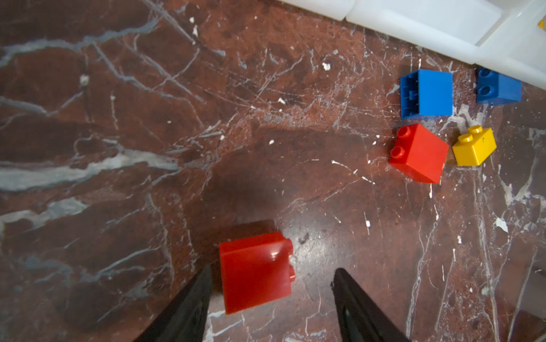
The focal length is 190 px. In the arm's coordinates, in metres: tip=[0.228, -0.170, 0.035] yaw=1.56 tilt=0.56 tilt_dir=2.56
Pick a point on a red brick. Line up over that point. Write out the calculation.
Red brick: pixel (251, 266)
Spot straight below the gripper: (261, 267)
Gap right in the picture ~ -0.006 m
Gap up in the picture ~ 0.002 m
Picture right, in the arm's axes = (cos(yaw), sin(yaw)) = (cos(1.56), sin(1.56)) = (0.011, 1.000)
Picture up, in the arm's axes = (-sin(yaw), cos(yaw)) = (-1.000, 0.011)
Move = gap right * picture right + gap up * picture up = -0.006 * (0.011, 1.000) + 0.002 * (-1.000, 0.011) = (-0.002, -0.006) m
New position = tip + move = (0.228, -0.170) + (-0.002, -0.006) = (0.226, -0.176) m
Distance to move = sqrt((-0.002)**2 + (-0.006)**2) = 0.006 m
Lined up already (within 0.02 m)? 0.006 < 0.02, so yes
